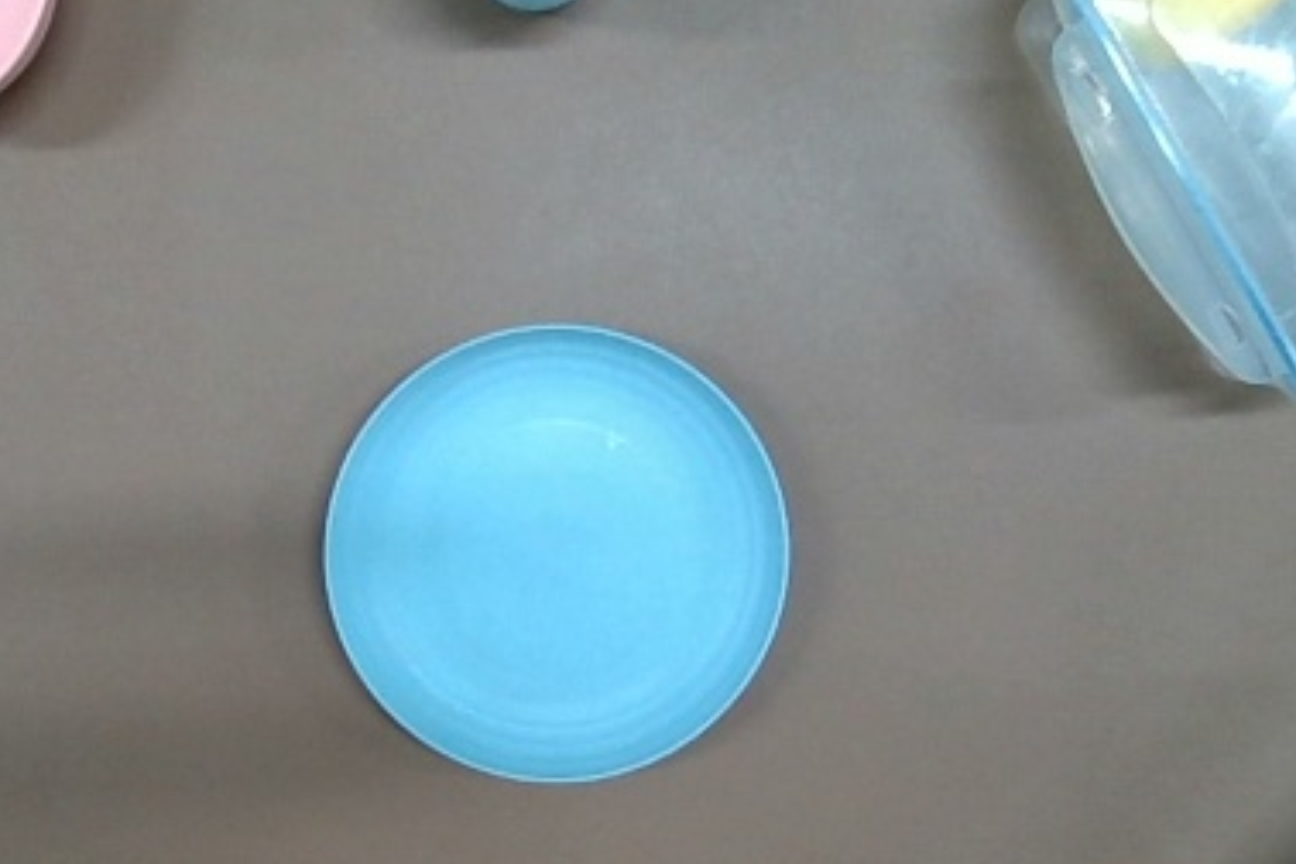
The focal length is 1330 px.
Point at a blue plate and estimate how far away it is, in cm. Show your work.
Location: (557, 533)
Edges: (327, 553), (786, 553)
Size in the image = 786 - 327 = 459 px
Physical size ≈ 19.9 cm
Depth = focal length · physical size / size in the image = 1330 · 19.9 / 459 = 57.7 cm
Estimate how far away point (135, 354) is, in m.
0.578
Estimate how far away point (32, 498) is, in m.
0.590
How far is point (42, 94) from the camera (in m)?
0.560
